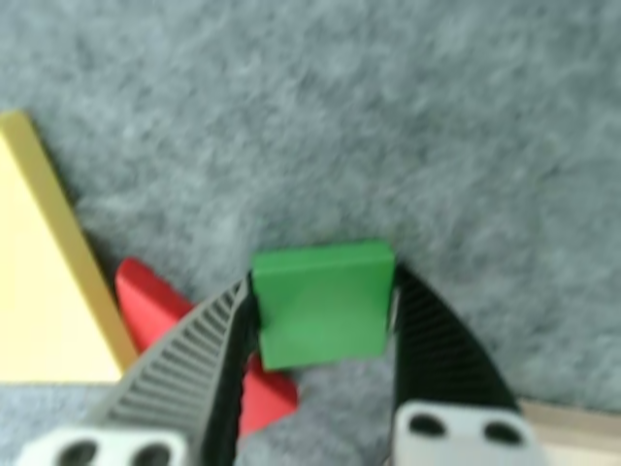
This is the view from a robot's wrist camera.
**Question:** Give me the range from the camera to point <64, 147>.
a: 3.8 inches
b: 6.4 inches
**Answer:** a

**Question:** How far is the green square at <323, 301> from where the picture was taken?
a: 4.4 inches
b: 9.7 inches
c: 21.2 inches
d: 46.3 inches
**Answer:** a

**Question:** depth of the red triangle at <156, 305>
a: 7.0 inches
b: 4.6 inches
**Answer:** b

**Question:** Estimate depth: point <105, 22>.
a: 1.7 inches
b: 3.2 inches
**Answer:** b

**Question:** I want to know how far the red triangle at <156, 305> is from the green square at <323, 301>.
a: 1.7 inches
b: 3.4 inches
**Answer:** a

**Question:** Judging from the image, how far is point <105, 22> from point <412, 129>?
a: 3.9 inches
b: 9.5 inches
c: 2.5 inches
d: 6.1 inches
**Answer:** c

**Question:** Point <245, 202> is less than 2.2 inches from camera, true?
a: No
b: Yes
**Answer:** a

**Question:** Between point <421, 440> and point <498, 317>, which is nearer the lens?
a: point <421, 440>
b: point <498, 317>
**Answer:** a

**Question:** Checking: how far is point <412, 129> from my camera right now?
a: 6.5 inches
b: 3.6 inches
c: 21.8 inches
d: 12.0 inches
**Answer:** b

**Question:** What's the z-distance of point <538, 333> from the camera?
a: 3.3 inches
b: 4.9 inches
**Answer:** b

